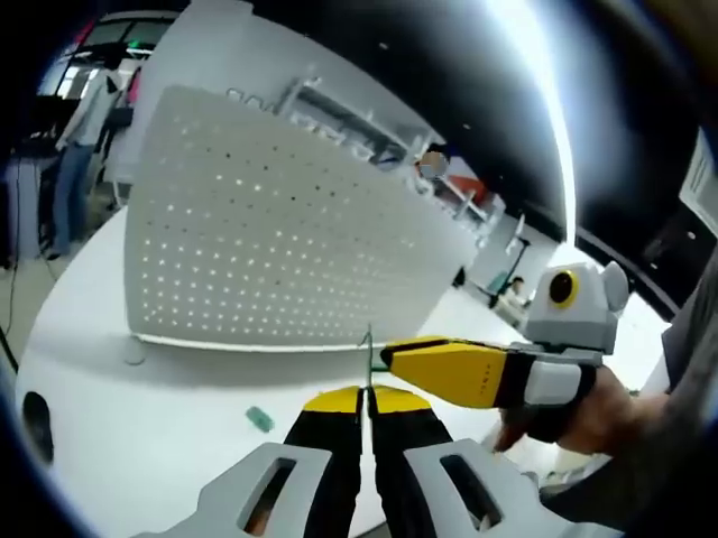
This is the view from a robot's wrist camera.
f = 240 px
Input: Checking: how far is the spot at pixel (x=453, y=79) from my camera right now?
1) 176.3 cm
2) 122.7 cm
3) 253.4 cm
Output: 1
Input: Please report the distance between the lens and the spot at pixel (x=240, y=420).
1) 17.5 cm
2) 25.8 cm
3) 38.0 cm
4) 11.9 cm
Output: 2
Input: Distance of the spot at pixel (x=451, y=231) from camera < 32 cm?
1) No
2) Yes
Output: 1
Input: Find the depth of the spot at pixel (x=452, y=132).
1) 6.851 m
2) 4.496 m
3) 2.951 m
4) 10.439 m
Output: 3
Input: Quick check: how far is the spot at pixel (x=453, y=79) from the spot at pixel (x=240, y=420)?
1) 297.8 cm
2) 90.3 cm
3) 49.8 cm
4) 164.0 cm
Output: 1
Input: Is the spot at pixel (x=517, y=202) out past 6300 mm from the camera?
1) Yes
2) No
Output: 2
